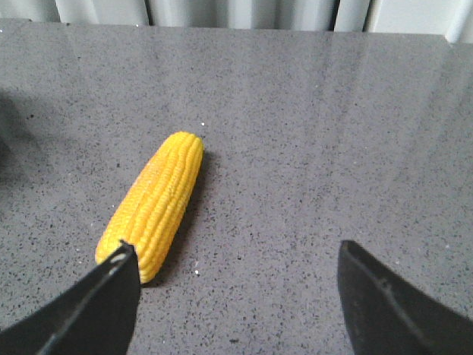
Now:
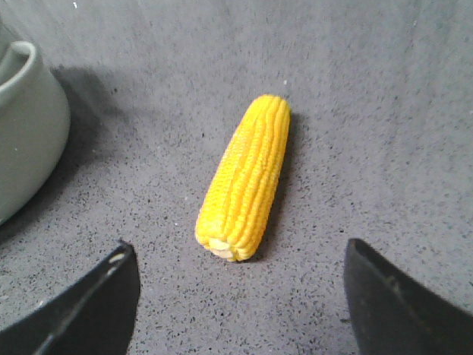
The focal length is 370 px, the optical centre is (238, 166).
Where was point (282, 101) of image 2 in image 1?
[197, 138]
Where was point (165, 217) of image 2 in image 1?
[67, 243]
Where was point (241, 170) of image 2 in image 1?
[149, 195]
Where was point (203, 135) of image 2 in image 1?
[118, 165]
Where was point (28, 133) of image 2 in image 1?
out of view
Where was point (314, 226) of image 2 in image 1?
[215, 254]
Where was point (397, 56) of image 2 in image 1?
[300, 112]
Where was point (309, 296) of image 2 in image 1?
[203, 318]
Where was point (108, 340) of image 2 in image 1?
on the gripper
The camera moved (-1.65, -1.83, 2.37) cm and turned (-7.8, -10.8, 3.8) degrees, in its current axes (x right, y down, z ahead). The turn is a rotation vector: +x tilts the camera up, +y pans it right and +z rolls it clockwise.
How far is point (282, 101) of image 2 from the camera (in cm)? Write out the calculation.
Same point in image 1: (197, 138)
Lens distortion: small
Corrected for the turn = (197, 138) rotated by (7.8, 10.8, -3.8) degrees = (263, 87)
Shift in x = 263 - 282 = -19 px
Pixels from centre = 263 - 238 = 25 px
Depth = (focal length · move right - pixels from centre · move ahead) / shift = (370 · (-1.65) - 25 · 2.37) / (-19) = (-610.5 - 59.25) / (-19) = -669.75 / (-19) = 35.2 cm
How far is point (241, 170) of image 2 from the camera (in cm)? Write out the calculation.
Same point in image 1: (149, 195)
Lens distortion: small
Corrected for the turn = (149, 195) rotated by (7.8, 10.8, -3.8) degrees = (221, 148)
Shift in y = 148 - 170 = -22 px
Pixels from centre = 148 - 166 = -18 px
Depth = (focal length · move down - pixels from centre · move ahead) / shift = (370 · (-1.83) - (-18) · 2.37) / (-22) = (-677.1 - (-42.66)) / (-22) = -634.44 / (-22) = 28.8 cm
